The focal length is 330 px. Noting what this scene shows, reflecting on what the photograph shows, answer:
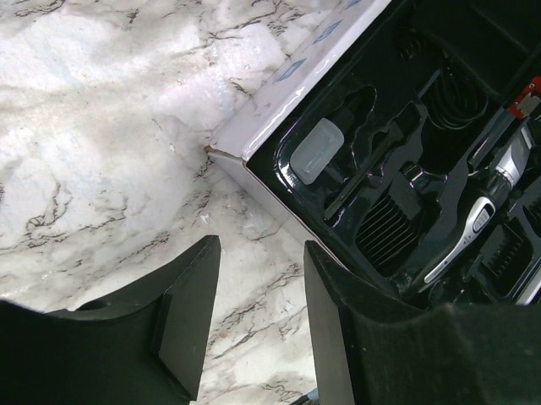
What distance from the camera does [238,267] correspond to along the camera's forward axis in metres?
0.219

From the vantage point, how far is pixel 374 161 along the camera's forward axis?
0.614 feet

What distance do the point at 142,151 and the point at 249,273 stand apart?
0.340ft

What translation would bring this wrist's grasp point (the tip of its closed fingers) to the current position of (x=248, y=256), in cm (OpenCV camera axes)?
(-0.9, 1.4, 7.2)

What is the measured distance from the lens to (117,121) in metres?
0.171

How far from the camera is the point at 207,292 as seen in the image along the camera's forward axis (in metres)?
0.129

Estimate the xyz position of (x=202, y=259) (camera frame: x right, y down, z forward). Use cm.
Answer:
(-2.5, 1.9, 11.9)

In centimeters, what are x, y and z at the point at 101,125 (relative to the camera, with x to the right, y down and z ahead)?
(-8.8, -4.2, 16.8)

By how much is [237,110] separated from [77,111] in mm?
84

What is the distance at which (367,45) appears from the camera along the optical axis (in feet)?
0.539

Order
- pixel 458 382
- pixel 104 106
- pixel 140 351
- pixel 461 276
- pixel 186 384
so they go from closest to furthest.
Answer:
pixel 458 382
pixel 140 351
pixel 186 384
pixel 104 106
pixel 461 276

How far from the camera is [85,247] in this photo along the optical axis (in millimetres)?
177

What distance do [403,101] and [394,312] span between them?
0.152 meters

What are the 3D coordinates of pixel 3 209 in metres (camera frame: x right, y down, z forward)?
(-0.130, 0.002, 0.158)

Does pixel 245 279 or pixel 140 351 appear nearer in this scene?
pixel 140 351

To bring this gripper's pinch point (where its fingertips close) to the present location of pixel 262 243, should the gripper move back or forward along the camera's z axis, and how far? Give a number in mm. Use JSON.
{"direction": "forward", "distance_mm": 74}

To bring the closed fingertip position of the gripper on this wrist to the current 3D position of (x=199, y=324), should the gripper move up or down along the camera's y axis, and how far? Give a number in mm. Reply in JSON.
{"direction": "down", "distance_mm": 23}

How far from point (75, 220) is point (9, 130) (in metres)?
0.051

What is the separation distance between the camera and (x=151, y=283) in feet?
0.296

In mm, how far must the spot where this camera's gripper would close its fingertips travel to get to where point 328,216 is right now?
48

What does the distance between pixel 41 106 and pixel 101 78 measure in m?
0.030

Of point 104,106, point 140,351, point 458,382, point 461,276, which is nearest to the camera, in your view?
point 458,382

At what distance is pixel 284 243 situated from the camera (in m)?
0.231

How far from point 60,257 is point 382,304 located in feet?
0.551

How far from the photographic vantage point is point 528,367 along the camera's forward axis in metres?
0.029

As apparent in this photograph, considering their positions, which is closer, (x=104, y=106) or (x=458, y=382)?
(x=458, y=382)
